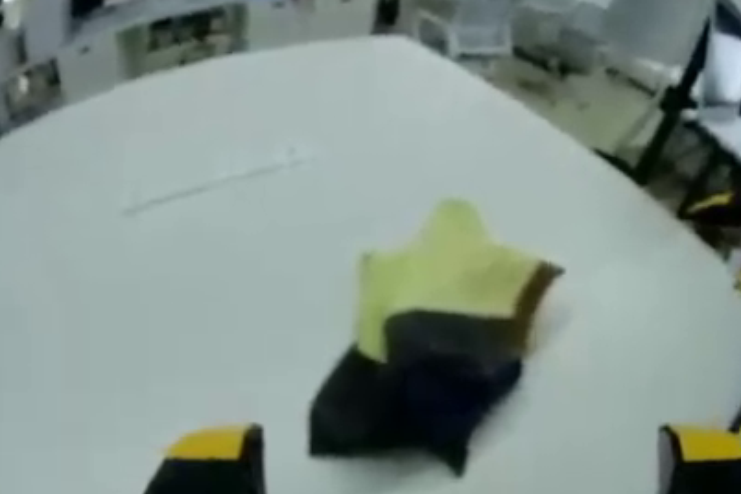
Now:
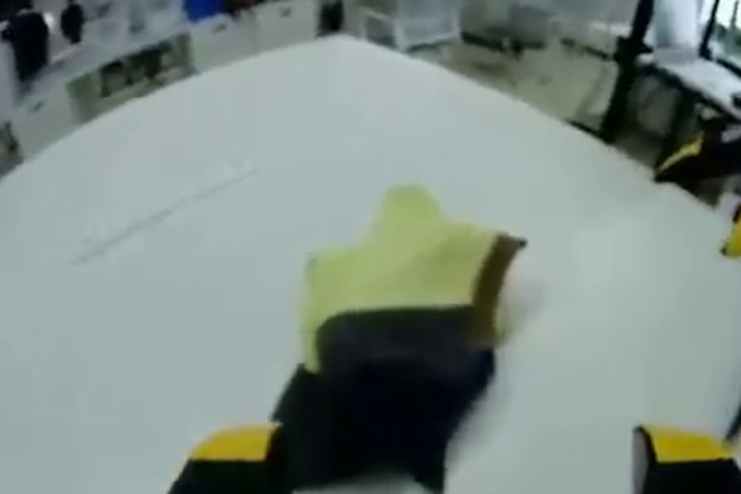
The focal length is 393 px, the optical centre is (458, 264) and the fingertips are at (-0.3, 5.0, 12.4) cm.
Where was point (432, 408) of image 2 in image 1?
[466, 400]
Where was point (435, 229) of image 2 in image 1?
[483, 247]
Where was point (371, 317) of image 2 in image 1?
[428, 317]
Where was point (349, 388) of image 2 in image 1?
[400, 374]
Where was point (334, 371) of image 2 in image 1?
[396, 360]
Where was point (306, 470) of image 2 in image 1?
[344, 441]
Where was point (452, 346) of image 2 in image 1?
[491, 351]
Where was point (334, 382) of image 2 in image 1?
[397, 368]
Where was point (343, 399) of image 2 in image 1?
[402, 383]
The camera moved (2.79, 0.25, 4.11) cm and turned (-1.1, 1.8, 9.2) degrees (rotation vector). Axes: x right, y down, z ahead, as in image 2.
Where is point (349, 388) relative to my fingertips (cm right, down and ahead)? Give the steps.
In image 1: (400, 374)
Lens distortion: too large to triangulate
Depth by eye ≈ 17.5 cm
Right of the camera ≈ -5.2 cm
Down from the camera ≈ 5.9 cm
From the fingertips = (right, down, depth) − fingertips = (-5.2, 5.9, 17.5) − (-0.3, 5.0, 12.4) = (-4.9, 0.9, 5.1) cm
Would closing now pinch that exact spot? no
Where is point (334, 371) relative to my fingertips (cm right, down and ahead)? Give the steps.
In image 1: (396, 360)
Lens distortion: too large to triangulate
Depth by eye ≈ 17.9 cm
Right of the camera ≈ -6.0 cm
Down from the camera ≈ 5.2 cm
From the fingertips = (right, down, depth) − fingertips = (-6.0, 5.2, 17.9) − (-0.3, 5.0, 12.4) = (-5.7, 0.2, 5.5) cm
Would closing now pinch that exact spot? no
